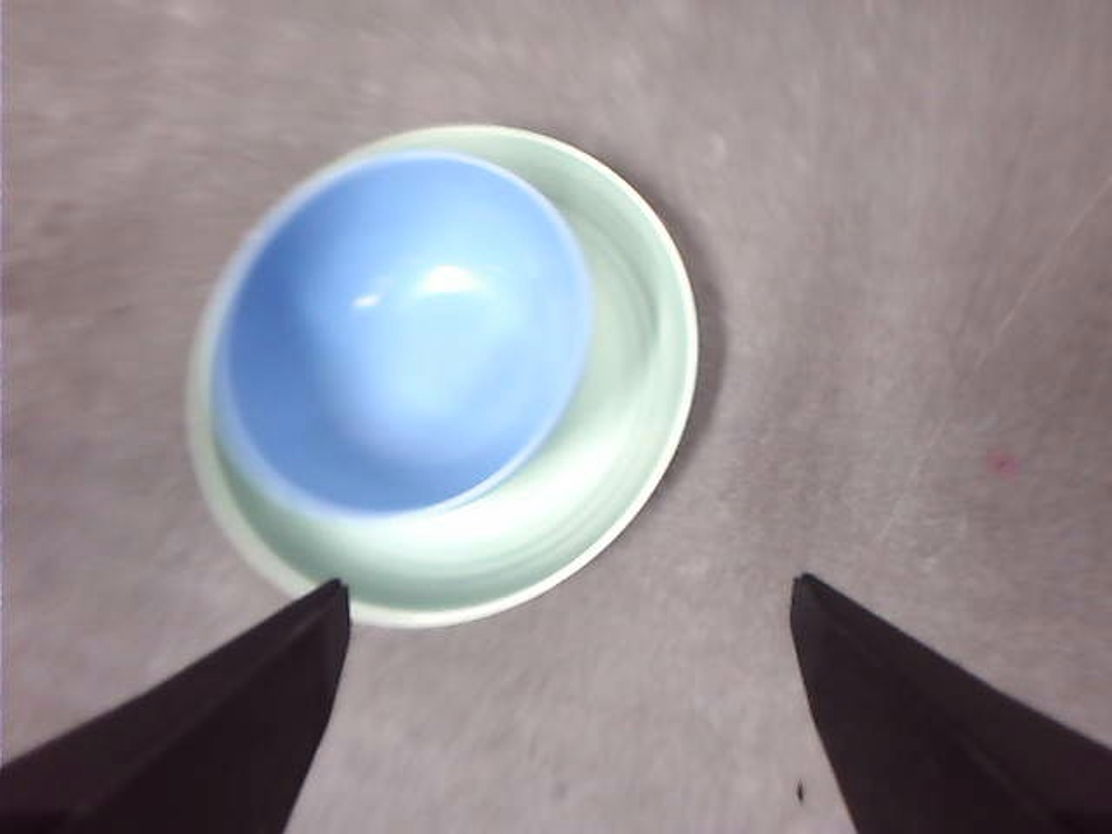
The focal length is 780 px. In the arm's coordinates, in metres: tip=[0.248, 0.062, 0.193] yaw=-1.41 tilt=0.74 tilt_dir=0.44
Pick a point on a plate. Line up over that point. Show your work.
Plate: at (608, 452)
Spot straight below the gripper: (685, 650)
Offset right in the image ≈ -0.025 m
Offset up in the image ≈ 0.073 m
Image right, in the arm's axes = (cos(yaw), sin(yaw)) = (cos(-1.41), sin(-1.41)) = (0.160, -0.987)
Image up, in the arm's axes = (-sin(yaw), cos(yaw)) = (0.987, 0.160)
Move = offset right · image right + offset up · image up = -0.025 · (0.160, -0.987) + 0.073 · (0.987, 0.160) = (0.068, 0.036) m
Goal = tip + move = (0.248, 0.062) + (0.068, 0.036) = (0.316, 0.098) m
Distance to move = √(0.068² + 0.036²) = 0.077 m
Lined up already (within 0.02 m)? 0.077 ≥ 0.02, so no
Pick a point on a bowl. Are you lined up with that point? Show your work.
Bowl: at (403, 324)
Spot straight below the gripper: (685, 650)
Offset right in the image ≈ -0.112 m
Offset up in the image ≈ 0.133 m
Image right, in the arm's axes = (cos(yaw), sin(yaw)) = (cos(-1.41), sin(-1.41)) = (0.160, -0.987)
Image up, in the arm's axes = (-sin(yaw), cos(yaw)) = (0.987, 0.160)
Move = offset right · image right + offset up · image up = -0.112 · (0.160, -0.987) + 0.133 · (0.987, 0.160) = (0.113, 0.132) m
Goal = tip + move = (0.248, 0.062) + (0.113, 0.132) = (0.361, 0.194) m
Distance to move = √(0.113² + 0.132²) = 0.174 m
Lined up (within 0.02 m)? 0.174 ≥ 0.02, so no
